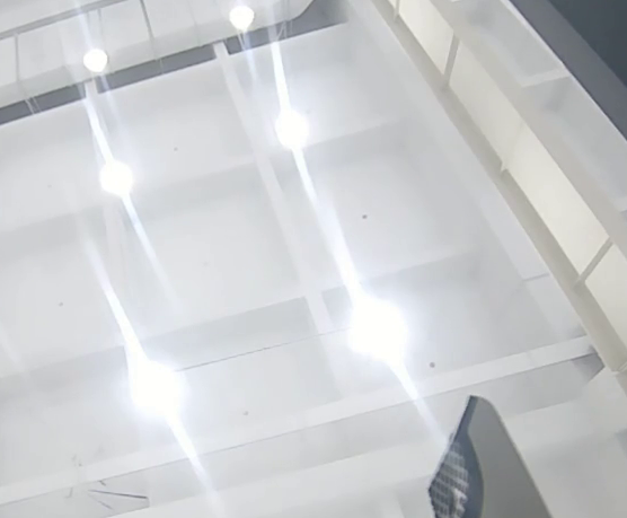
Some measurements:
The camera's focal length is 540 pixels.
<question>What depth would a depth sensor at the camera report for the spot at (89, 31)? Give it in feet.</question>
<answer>29.3</answer>
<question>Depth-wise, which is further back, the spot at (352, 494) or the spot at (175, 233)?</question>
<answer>spot at (175, 233)</answer>
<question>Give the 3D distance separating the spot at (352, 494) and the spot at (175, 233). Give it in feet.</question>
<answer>13.4</answer>
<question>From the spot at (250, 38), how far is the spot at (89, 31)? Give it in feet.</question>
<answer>8.6</answer>
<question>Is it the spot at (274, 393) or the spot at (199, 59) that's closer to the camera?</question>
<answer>spot at (274, 393)</answer>
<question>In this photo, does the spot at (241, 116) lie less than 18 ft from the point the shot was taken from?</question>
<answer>Nope</answer>
